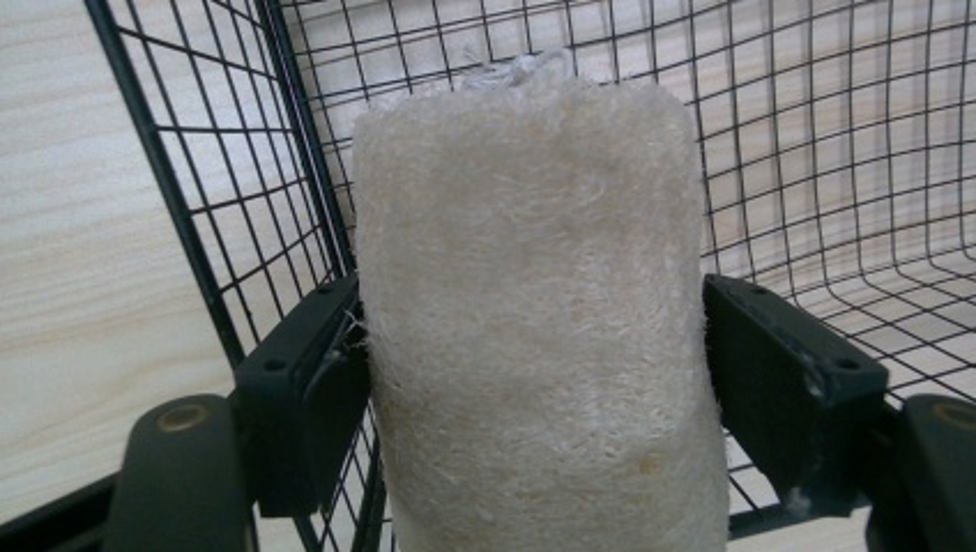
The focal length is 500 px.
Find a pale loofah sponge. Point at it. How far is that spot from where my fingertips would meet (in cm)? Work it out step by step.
Where the fingertips would meet: at (530, 309), depth ≈ 11.4 cm
Pale loofah sponge: at (535, 311), depth ≈ 7.2 cm
Ahead = object depth - fingertip depth = 7.2 - 11.4 = -4.2 cm
Right of the fingertips ≈ -0.3 cm
Down from the fingertips ≈ -0.2 cm
Distance = √(ahead² + right² + down²) = √((-4.2)² + (-0.3)² + (-0.2)²) = 4.2 cm
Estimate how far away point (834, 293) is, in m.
0.184
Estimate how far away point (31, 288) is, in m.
0.154
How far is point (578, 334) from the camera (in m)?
0.072
